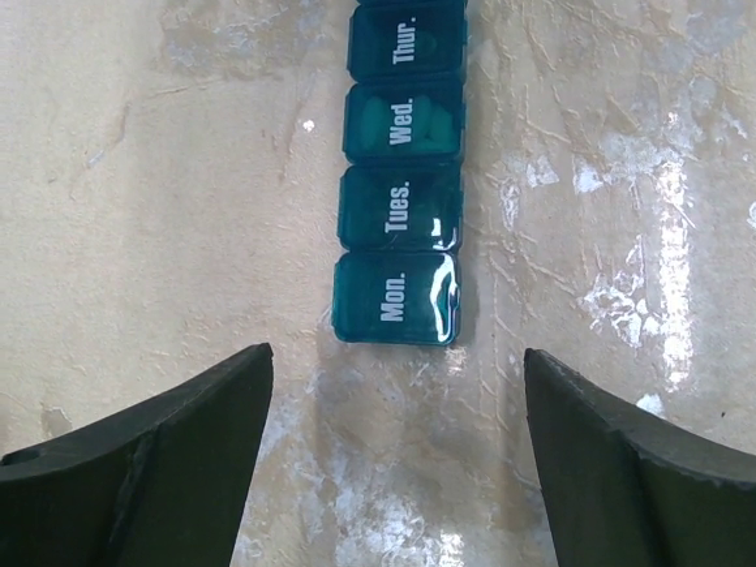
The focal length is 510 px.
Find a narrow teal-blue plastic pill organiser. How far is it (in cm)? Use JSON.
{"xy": [400, 194], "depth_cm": 16.4}
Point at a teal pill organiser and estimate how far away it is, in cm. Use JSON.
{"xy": [392, 296], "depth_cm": 16.0}
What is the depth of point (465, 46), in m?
0.17
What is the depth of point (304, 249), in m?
0.19
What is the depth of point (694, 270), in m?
0.16
